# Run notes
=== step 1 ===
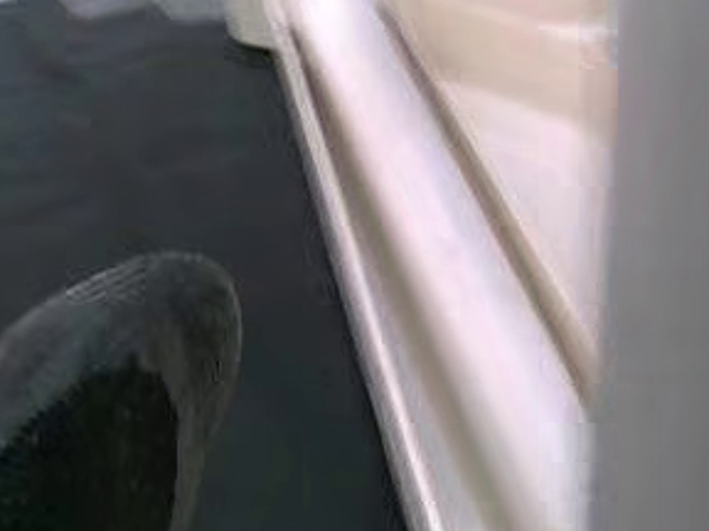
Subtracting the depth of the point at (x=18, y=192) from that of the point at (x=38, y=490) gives -37.3 centimetres.
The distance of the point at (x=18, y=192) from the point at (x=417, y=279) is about 23.6 centimetres.
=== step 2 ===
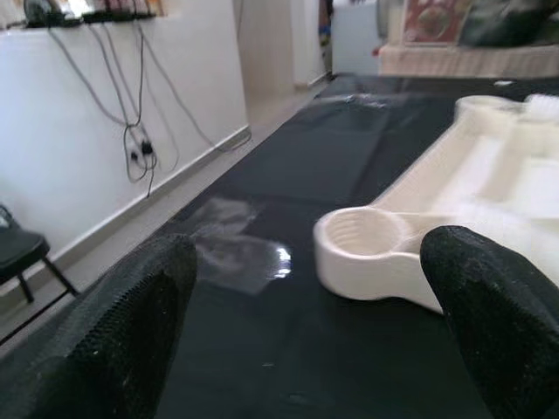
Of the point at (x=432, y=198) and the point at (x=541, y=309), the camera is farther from the point at (x=432, y=198).
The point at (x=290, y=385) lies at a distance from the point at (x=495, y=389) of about 11.9 centimetres.
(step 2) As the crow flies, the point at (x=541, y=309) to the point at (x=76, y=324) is 8.0 centimetres.
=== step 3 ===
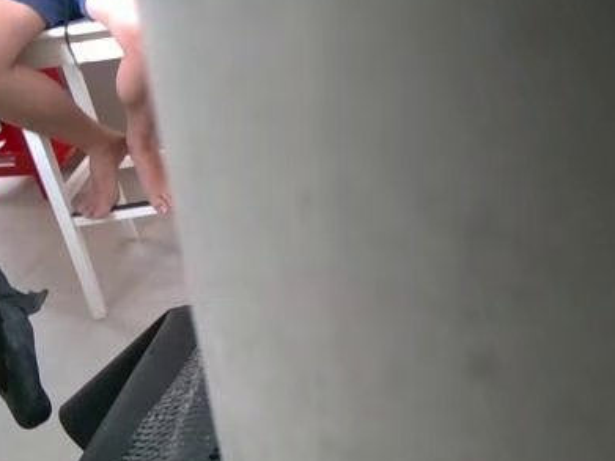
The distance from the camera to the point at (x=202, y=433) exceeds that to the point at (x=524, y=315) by 2.0 centimetres.
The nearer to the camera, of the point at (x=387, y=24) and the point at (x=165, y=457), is the point at (x=387, y=24).
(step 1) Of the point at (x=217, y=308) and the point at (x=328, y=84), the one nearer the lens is the point at (x=217, y=308).
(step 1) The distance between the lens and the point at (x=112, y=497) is 7.7 centimetres.
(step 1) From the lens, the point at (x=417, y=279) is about 27.1 centimetres away.
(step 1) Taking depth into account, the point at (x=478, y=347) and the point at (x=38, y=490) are 18.2 centimetres apart.
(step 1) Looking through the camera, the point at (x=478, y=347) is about 24.3 centimetres away.
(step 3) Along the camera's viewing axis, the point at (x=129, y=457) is 6.6 centimetres out.
